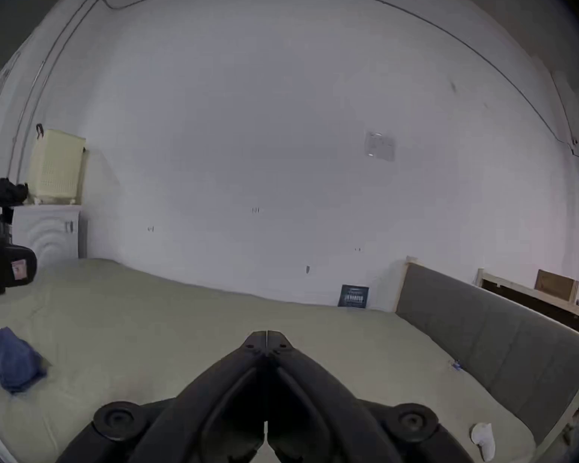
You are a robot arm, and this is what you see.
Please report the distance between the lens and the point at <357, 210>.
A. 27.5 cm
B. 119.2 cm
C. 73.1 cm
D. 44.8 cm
B.

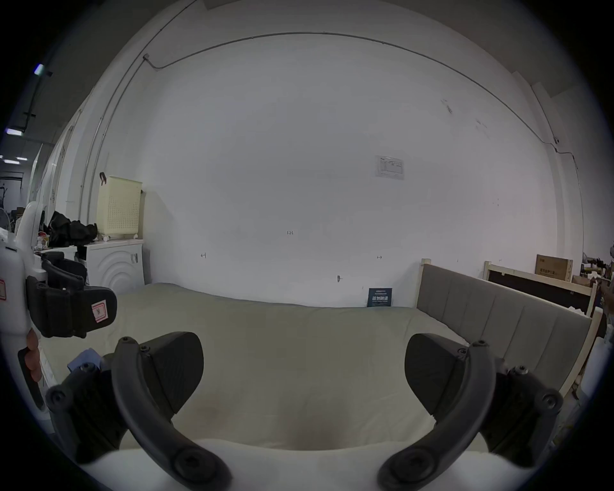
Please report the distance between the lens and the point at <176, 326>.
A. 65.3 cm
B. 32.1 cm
A.

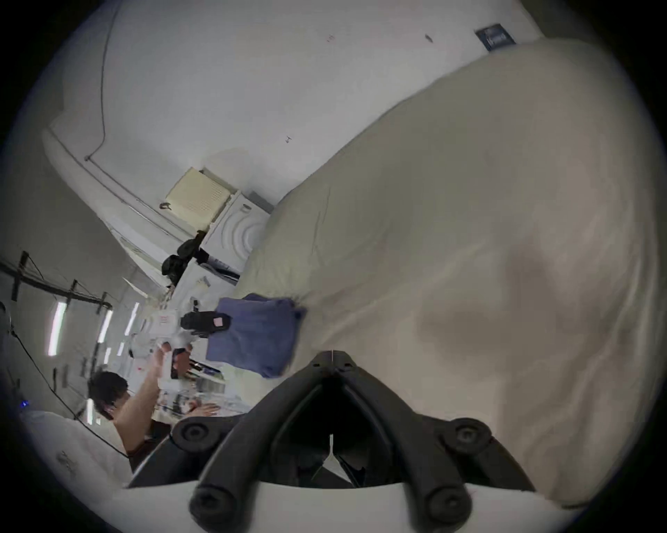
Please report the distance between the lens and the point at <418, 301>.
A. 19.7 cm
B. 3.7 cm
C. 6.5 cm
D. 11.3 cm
A.

